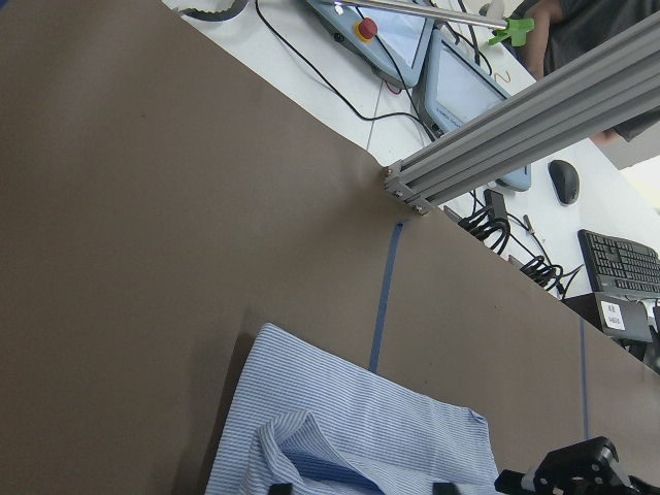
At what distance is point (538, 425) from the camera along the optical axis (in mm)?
598

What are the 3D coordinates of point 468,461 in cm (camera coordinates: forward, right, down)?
(49.4, 14.2, 21.8)

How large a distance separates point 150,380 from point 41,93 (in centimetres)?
21.7

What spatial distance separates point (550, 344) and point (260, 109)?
505mm

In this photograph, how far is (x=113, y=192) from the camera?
0.352 m

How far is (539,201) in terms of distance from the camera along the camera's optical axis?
3.336ft

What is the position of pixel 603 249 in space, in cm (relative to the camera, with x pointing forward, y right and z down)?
(111.7, 63.7, -0.3)

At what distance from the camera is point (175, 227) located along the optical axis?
0.374 m

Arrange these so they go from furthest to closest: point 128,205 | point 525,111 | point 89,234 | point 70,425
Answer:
point 525,111
point 128,205
point 89,234
point 70,425

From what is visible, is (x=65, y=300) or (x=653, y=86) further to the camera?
(x=653, y=86)

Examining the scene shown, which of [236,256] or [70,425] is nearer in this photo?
[70,425]

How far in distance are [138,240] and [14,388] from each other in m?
0.122

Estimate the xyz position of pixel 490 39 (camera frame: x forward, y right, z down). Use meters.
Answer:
(1.066, 0.356, -0.469)

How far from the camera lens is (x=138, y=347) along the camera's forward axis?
1.084ft

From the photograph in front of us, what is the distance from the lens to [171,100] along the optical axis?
0.406 meters

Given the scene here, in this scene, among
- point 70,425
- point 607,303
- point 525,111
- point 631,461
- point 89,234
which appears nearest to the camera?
point 70,425

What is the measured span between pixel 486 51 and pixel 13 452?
3.620ft

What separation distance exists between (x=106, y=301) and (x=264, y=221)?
5.96 inches

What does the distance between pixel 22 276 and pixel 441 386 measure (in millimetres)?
397

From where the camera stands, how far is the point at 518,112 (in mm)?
418

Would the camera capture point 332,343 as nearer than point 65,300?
No

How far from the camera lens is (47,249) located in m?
0.314

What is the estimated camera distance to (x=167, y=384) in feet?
1.100
